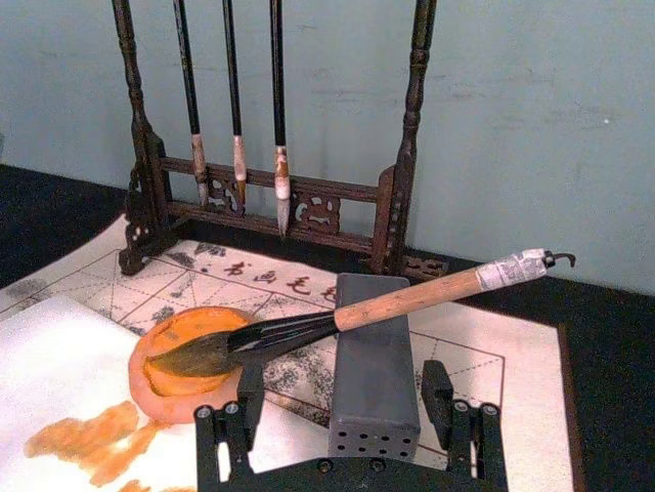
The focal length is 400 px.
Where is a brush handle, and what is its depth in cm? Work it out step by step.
Location: (526, 265)
Edge pixels: (334, 320), (545, 260)
Apparent size = √((545 − 334)² + (320 − 260)²) = 219 px
Real size ≈ 11.2 cm
Depth = focal length × real size / apparent size = 400 × 11.2 / 219 = 20.5 cm
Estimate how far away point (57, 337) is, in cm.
31.5
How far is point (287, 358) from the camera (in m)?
0.305
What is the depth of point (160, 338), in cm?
29.7
